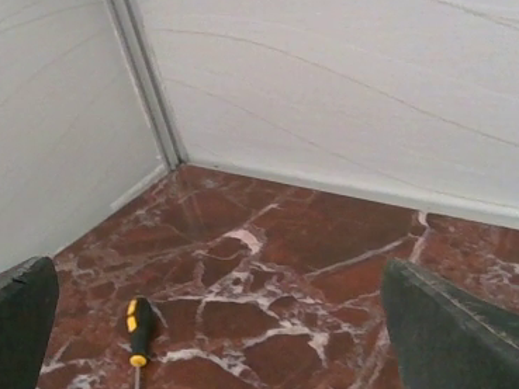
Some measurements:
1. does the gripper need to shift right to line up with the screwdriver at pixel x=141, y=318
nope
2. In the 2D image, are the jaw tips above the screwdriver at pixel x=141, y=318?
yep
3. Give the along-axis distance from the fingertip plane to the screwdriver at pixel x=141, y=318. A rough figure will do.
~19 centimeters
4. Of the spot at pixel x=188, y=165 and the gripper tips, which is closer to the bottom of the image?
the gripper tips
